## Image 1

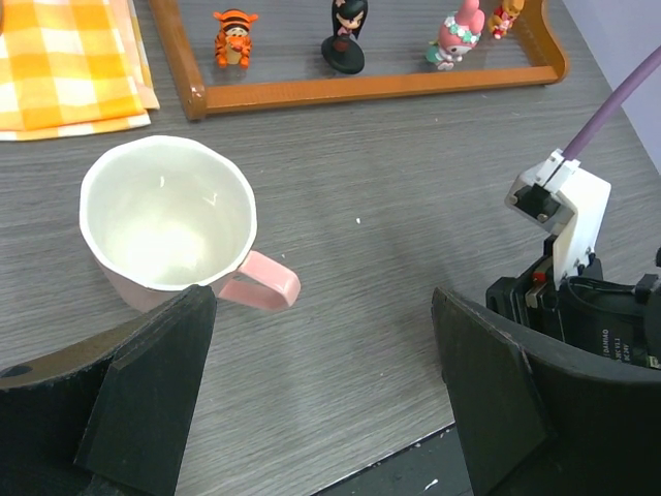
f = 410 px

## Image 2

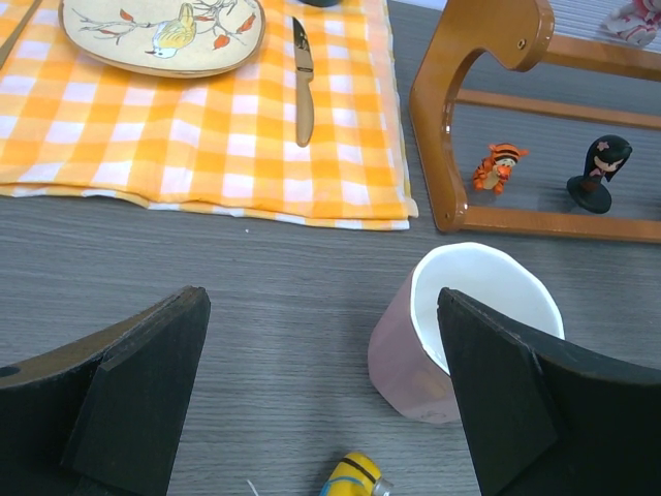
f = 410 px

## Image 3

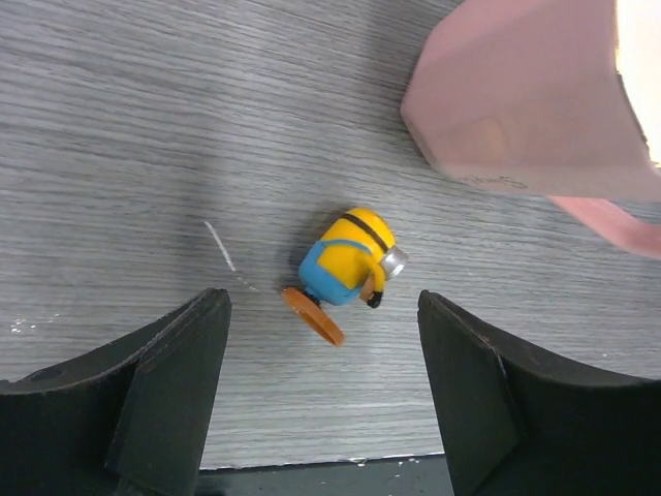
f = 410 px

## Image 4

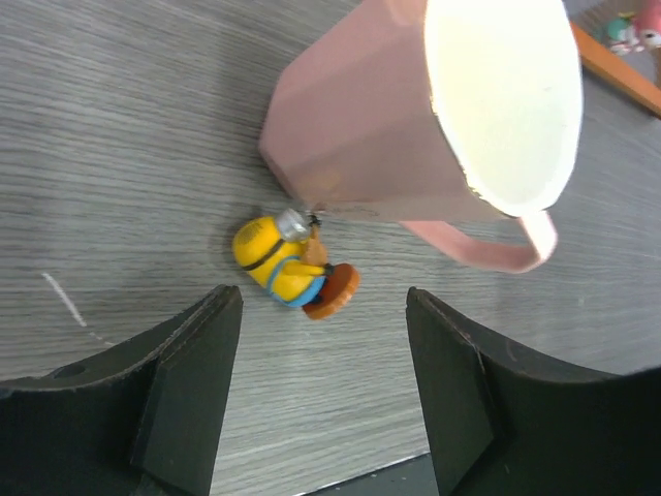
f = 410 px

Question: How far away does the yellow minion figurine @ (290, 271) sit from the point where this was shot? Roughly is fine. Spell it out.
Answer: one hundred sixty-seven millimetres

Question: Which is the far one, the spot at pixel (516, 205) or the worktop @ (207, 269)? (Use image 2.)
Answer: the spot at pixel (516, 205)

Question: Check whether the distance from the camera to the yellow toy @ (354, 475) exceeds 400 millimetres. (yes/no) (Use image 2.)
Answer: no

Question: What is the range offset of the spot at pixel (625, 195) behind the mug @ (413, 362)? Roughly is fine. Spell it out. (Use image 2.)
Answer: two hundred thirty-eight millimetres

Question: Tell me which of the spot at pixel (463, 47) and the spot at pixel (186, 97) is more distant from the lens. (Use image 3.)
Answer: the spot at pixel (186, 97)

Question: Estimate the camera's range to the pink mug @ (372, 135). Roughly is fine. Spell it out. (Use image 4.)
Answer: one hundred fifteen millimetres

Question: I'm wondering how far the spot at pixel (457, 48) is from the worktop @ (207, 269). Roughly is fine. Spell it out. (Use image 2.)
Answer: two hundred seventy-five millimetres

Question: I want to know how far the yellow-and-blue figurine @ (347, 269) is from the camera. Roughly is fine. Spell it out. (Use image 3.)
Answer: one hundred fifty-nine millimetres

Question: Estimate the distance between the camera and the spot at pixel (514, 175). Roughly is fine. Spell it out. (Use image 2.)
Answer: four hundred fourteen millimetres

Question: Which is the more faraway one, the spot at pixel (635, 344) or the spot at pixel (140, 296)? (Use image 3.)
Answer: the spot at pixel (635, 344)

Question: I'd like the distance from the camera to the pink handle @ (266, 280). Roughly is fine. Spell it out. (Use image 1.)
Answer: two hundred fifteen millimetres

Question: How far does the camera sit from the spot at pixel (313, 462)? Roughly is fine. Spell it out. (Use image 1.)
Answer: two hundred eighty-five millimetres

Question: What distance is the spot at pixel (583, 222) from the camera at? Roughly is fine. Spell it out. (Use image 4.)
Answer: three hundred ninety-four millimetres

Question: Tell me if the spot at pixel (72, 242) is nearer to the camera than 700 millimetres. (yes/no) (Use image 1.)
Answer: yes

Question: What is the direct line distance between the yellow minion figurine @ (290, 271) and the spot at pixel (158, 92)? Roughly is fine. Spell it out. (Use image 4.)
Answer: ninety millimetres

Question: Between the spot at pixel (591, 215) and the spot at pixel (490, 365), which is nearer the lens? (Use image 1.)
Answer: the spot at pixel (490, 365)

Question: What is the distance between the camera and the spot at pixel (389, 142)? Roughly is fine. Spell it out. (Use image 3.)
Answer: one hundred eighty-five millimetres

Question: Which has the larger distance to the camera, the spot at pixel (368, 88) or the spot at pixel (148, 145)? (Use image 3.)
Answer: the spot at pixel (368, 88)

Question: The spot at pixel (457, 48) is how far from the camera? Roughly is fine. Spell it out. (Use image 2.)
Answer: three hundred forty-one millimetres

